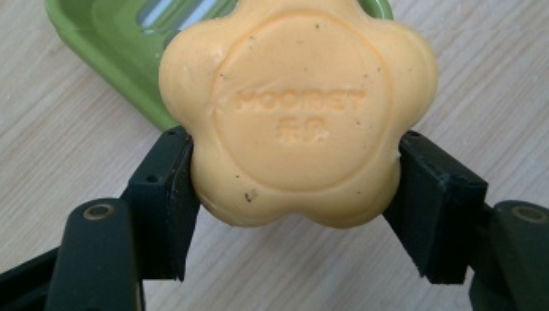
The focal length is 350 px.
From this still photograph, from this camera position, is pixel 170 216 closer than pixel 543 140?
Yes

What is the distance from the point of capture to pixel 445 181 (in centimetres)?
6.8

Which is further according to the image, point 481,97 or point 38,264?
point 481,97

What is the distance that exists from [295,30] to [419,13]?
0.426 feet

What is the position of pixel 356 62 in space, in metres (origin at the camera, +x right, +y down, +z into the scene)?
(0.015, -0.017, 0.062)

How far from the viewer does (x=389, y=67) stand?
6.3 centimetres

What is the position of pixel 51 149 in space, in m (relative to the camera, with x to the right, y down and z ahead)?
(-0.112, -0.003, 0.166)

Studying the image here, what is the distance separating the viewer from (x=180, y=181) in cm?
7.0

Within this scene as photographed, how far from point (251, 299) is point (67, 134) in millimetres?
121

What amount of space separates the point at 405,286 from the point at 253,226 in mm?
110

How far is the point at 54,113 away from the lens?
6.61 inches

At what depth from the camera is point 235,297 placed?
6.19 inches

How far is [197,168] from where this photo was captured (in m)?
0.070

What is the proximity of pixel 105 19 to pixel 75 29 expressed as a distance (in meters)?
0.021

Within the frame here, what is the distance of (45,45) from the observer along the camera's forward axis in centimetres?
17.1

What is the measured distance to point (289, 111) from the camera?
0.063 metres

